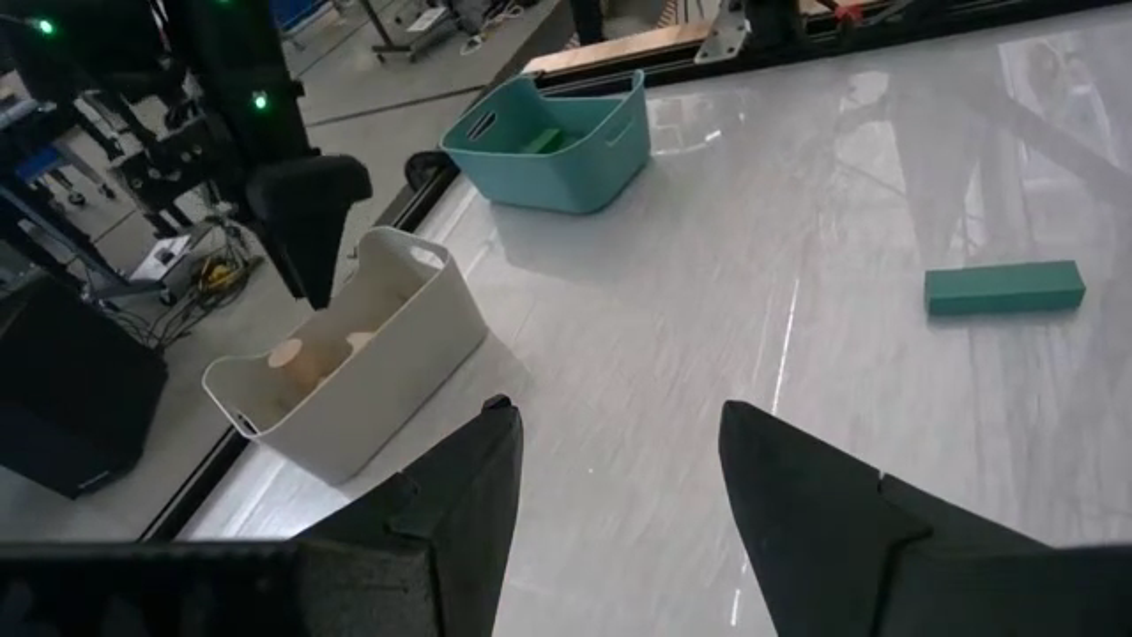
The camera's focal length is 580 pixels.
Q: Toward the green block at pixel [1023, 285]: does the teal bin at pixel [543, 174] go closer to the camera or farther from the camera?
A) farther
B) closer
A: B
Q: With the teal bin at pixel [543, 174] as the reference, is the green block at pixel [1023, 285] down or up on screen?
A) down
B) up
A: A
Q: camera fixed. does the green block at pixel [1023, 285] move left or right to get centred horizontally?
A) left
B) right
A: A
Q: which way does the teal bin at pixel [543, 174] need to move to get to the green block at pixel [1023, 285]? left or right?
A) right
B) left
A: A
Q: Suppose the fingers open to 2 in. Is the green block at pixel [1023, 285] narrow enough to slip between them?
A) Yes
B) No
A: A
